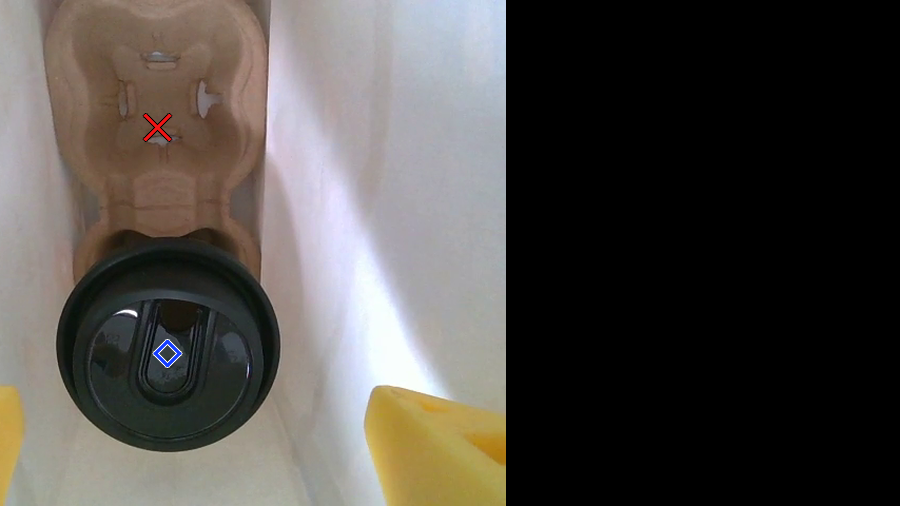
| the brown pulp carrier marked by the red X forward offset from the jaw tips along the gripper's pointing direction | 7 in |
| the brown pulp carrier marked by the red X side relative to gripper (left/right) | left |
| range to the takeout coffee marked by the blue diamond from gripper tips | 2 in |
